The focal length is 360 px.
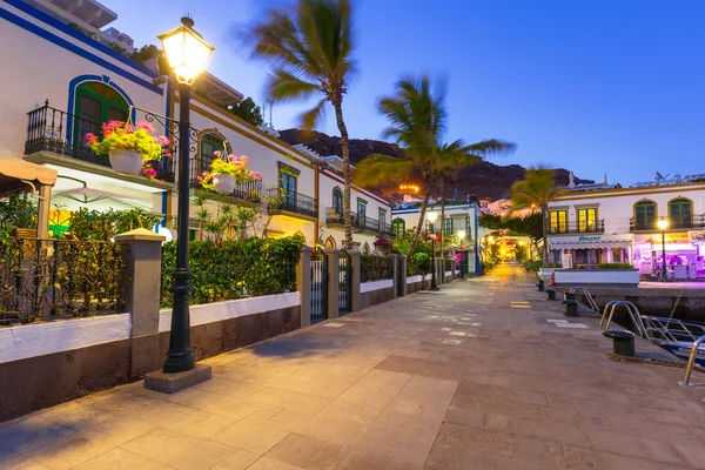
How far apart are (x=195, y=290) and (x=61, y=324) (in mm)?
1894

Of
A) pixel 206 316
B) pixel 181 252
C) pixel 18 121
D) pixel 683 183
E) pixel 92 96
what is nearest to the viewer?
pixel 181 252

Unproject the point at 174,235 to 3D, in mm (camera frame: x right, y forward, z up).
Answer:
(-5530, 11117, -18)

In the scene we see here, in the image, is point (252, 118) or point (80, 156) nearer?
point (80, 156)

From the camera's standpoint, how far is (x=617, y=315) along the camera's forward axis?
1589cm

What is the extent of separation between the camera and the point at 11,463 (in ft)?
8.29

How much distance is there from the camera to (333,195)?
22750 millimetres

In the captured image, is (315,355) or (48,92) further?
(48,92)

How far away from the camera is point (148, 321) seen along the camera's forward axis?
437cm

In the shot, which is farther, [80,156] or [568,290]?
[568,290]

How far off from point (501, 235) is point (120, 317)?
1827 inches

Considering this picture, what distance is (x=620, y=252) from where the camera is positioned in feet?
105

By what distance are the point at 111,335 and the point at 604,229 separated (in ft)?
128

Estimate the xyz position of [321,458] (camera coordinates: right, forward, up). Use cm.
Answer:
(-23, 263, -165)

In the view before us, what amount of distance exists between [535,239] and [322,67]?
34926 millimetres

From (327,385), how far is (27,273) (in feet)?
10.7

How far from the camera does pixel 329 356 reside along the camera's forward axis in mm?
5438

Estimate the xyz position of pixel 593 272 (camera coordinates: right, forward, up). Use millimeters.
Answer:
(12640, 18734, -1938)

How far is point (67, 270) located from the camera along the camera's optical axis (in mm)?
3832

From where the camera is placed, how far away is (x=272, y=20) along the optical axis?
10297 mm

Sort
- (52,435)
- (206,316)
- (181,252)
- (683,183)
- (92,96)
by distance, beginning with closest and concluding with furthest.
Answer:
1. (52,435)
2. (181,252)
3. (206,316)
4. (92,96)
5. (683,183)

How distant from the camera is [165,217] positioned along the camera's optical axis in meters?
11.6

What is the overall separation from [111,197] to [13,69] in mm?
3853
